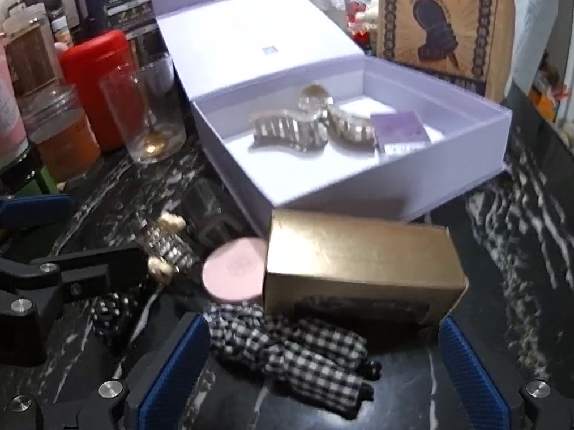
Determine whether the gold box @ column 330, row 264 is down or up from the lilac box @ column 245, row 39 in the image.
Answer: down
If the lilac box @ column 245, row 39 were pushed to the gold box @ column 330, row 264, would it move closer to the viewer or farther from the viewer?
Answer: closer
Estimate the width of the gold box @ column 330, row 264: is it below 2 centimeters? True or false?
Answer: false
